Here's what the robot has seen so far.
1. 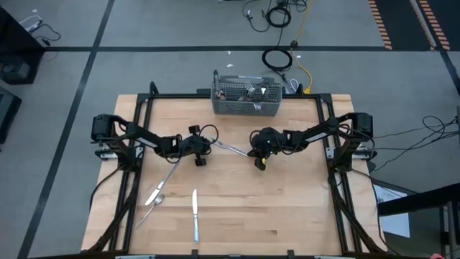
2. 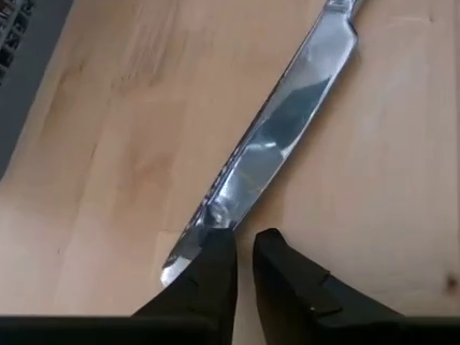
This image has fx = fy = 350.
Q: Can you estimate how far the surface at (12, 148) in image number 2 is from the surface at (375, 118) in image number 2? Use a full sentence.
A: Measured point to point, the surface at (375, 118) in image number 2 and the surface at (12, 148) in image number 2 are 16.6 centimeters apart.
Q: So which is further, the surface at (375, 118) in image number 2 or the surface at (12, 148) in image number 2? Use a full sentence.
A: Ranking the surface at (375, 118) in image number 2 and the surface at (12, 148) in image number 2 by depth, the farther comes out as the surface at (12, 148) in image number 2.
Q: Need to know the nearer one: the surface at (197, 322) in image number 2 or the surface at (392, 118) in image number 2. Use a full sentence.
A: Looking at the surface at (197, 322) in image number 2 and the surface at (392, 118) in image number 2, what sits nearer the lens is the surface at (197, 322) in image number 2.
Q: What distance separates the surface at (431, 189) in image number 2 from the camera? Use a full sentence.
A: The camera depth at the surface at (431, 189) in image number 2 is 8.5 centimeters.
